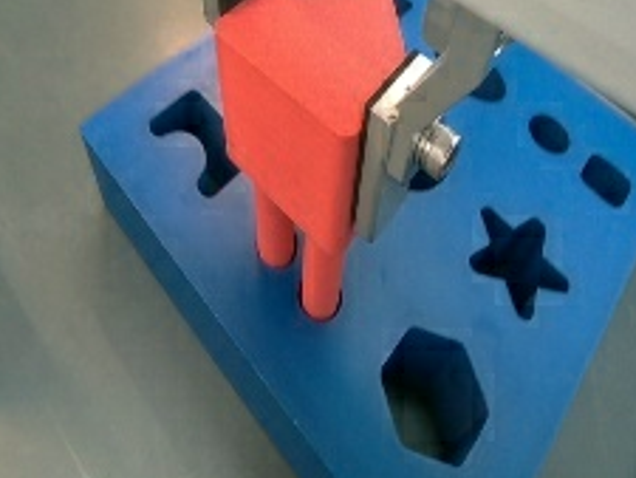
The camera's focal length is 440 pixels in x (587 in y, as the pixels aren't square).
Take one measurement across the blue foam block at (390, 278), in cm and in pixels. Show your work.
Physical size ~ 24.3 cm
Edge pixels: (236, 390), (617, 115)
Apparent size = sqrt((617 - 236)**2 + (390 - 115)**2) = 470 px
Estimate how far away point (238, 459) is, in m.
0.208
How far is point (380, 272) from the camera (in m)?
0.198
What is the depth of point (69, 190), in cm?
26.5
